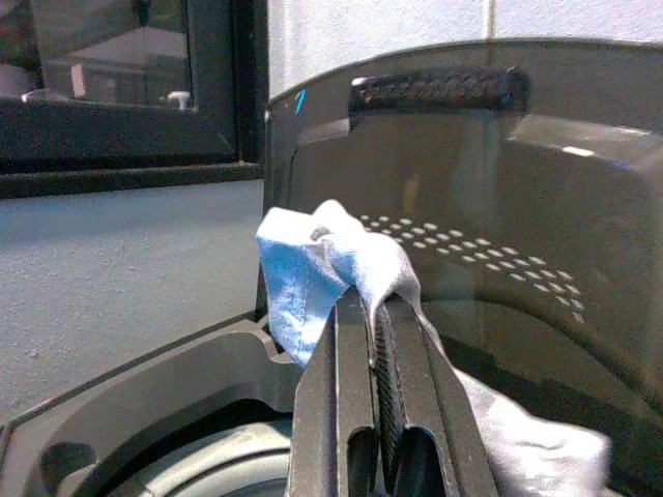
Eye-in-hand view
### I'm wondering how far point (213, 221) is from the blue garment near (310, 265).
0.541 metres

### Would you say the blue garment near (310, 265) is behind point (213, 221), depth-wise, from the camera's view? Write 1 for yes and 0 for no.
0

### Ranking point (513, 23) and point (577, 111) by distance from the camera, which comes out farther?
point (513, 23)

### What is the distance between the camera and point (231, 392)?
0.462 metres

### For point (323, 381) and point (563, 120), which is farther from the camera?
point (563, 120)

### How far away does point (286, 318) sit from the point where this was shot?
0.142 metres

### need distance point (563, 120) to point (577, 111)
0.010 metres

